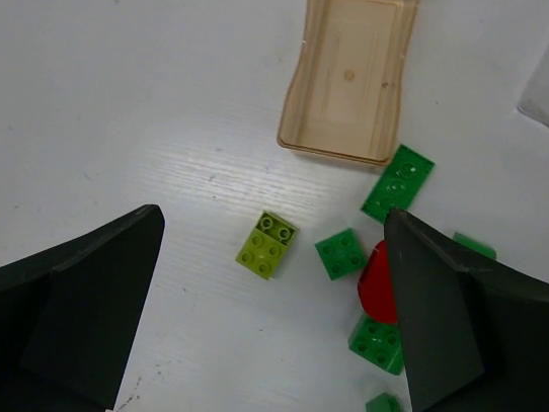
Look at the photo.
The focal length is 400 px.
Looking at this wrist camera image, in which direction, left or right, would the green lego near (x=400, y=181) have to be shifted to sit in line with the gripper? Left
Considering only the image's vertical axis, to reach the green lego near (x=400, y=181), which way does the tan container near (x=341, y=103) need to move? Down
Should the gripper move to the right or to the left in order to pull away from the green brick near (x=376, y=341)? Left
